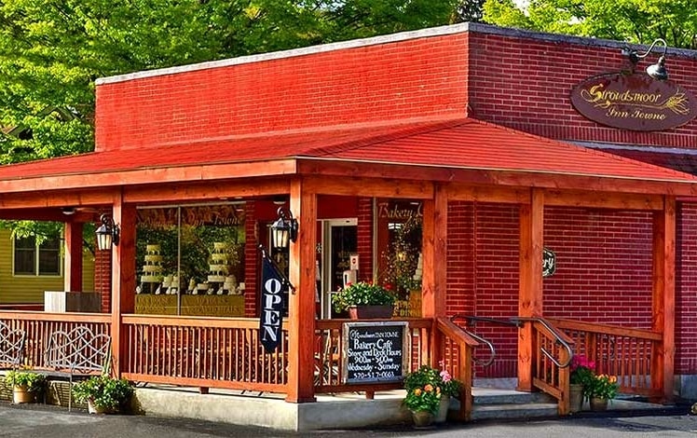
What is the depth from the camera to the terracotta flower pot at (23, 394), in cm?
1959.4
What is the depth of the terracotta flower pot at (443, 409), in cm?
1703.1
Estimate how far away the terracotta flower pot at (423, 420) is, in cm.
1679.7
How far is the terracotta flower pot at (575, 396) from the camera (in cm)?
1815.6
